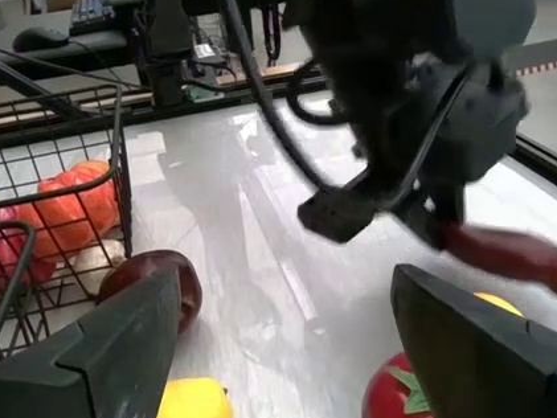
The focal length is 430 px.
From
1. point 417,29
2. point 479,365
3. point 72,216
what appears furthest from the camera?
point 72,216

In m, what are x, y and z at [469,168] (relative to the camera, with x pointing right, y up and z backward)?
(0.117, 0.025, -0.276)

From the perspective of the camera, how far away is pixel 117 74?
3.254 ft

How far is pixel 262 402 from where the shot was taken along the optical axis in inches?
10.99

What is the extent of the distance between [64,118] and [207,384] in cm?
57.8

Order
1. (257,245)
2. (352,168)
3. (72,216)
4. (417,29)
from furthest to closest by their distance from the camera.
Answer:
(352,168), (257,245), (72,216), (417,29)

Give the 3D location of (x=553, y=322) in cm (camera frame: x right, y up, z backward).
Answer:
(19.7, -8.1, -32.1)

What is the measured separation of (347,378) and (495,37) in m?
0.219

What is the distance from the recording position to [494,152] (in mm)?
273

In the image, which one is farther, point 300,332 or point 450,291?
point 300,332

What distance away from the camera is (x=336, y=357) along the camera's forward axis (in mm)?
306

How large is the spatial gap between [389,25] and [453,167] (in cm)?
9.8

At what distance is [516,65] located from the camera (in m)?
3.501

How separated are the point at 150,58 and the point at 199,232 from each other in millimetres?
343

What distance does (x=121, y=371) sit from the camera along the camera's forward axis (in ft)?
0.226

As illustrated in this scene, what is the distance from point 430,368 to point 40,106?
78.4 centimetres

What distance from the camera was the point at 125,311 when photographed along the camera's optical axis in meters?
0.077

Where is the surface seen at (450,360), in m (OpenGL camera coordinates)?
(0.032, -0.028, -0.082)

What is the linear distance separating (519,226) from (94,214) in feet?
1.232

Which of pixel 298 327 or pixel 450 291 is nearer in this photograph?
pixel 450 291

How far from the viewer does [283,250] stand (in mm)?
407

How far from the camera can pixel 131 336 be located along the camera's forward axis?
0.073 meters

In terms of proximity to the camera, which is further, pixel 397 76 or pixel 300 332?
pixel 300 332
